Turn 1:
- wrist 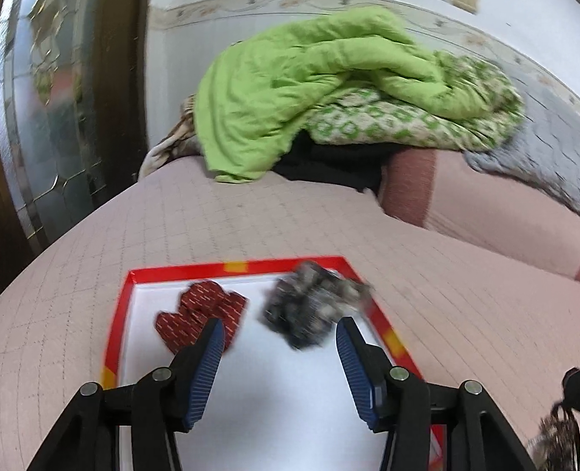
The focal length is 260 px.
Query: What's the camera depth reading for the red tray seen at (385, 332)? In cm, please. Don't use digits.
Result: Twenty-four centimetres
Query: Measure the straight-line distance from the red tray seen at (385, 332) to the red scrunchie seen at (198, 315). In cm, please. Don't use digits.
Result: Eighteen centimetres
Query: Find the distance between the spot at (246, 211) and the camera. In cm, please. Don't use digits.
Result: Forty-four centimetres
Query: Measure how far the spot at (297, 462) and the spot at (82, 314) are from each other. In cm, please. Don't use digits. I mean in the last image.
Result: Twenty-seven centimetres
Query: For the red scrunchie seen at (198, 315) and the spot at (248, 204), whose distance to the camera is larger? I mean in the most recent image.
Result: The spot at (248, 204)
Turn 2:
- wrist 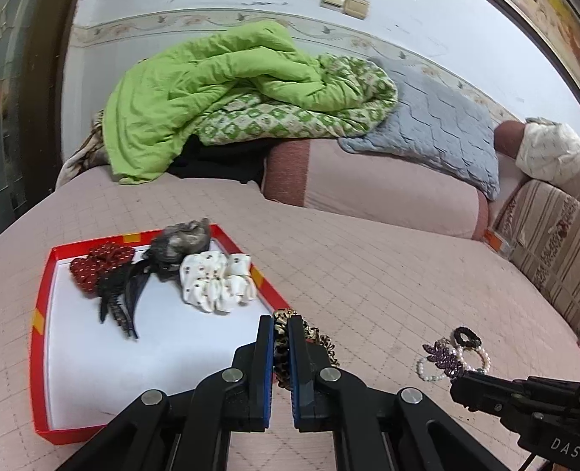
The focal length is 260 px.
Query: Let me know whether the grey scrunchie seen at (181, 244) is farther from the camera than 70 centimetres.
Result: No
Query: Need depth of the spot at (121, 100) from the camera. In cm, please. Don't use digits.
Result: Fifty-three centimetres
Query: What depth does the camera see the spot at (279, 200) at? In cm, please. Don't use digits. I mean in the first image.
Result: Forty-eight centimetres
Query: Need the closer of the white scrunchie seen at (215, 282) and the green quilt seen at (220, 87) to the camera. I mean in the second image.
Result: The white scrunchie
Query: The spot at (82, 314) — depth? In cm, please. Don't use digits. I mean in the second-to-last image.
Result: Twenty-two centimetres
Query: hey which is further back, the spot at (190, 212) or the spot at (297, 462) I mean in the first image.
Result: The spot at (190, 212)
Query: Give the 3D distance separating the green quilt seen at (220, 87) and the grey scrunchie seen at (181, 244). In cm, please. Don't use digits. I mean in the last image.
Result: Fifty-three centimetres
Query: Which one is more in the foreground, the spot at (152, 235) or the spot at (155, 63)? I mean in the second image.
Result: The spot at (152, 235)
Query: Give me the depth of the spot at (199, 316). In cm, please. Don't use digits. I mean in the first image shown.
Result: Twenty-one centimetres
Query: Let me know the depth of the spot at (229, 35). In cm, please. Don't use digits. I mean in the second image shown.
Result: Fifty-eight centimetres
